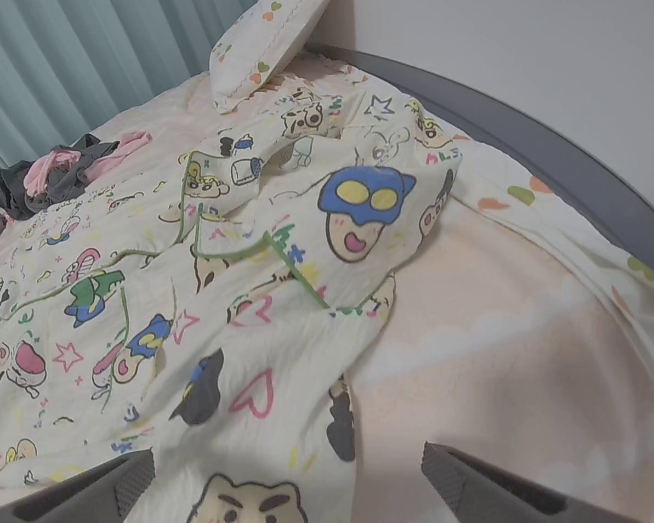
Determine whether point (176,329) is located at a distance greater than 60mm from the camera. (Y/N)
Y

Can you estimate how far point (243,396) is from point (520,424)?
116mm or so.

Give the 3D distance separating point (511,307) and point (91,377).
My estimate is 248mm.

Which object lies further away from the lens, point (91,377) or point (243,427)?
Looks like point (91,377).

